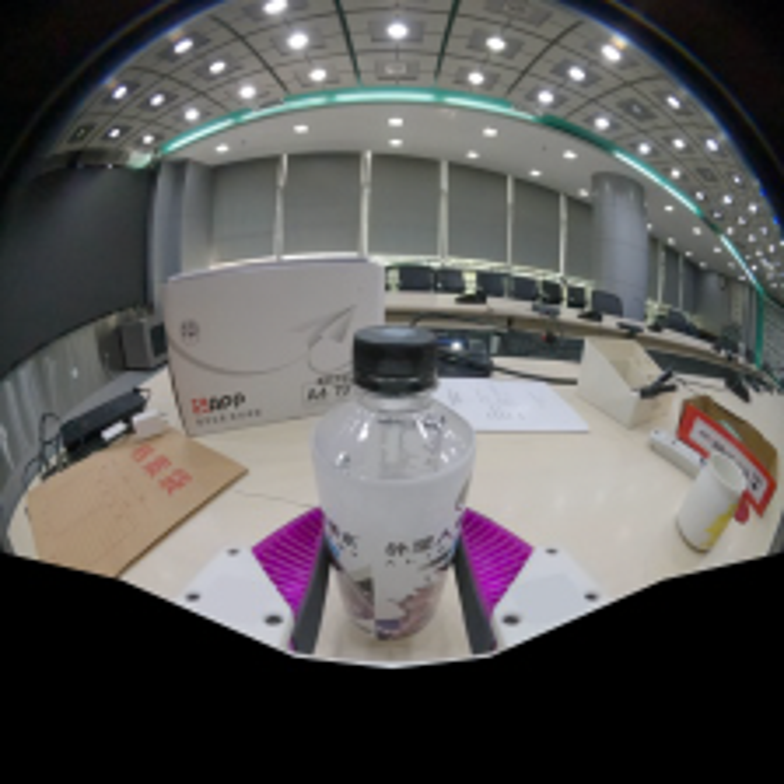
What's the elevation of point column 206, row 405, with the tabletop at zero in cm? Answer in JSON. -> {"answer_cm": 4.5}
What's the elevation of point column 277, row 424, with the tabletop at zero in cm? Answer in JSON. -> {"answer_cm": 0.0}
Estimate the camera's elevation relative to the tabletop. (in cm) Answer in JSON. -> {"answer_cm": 21.2}
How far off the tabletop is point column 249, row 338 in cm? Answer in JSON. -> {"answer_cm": 12.9}
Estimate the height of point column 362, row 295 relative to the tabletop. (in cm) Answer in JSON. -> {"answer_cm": 17.3}
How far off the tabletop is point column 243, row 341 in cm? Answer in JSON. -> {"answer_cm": 12.6}
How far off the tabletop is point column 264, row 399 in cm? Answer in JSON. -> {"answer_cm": 4.0}
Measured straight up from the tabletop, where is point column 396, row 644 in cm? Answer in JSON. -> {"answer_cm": 0.0}
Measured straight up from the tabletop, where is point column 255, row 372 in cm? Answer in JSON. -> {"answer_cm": 8.2}
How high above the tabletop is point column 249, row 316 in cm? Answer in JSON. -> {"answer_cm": 15.7}
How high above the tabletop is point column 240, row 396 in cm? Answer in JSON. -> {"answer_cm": 5.0}
